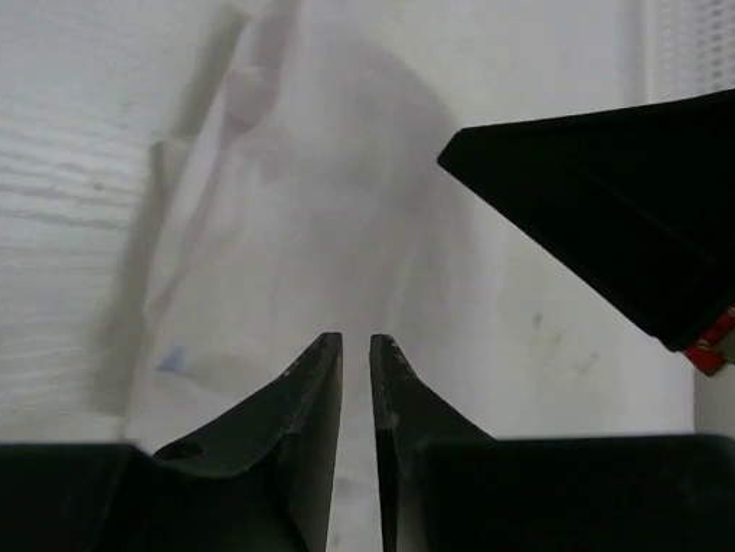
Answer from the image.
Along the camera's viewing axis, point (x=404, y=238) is 11 in out.
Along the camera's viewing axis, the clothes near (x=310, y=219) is 9 in out.
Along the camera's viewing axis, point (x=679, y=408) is 24 in out.
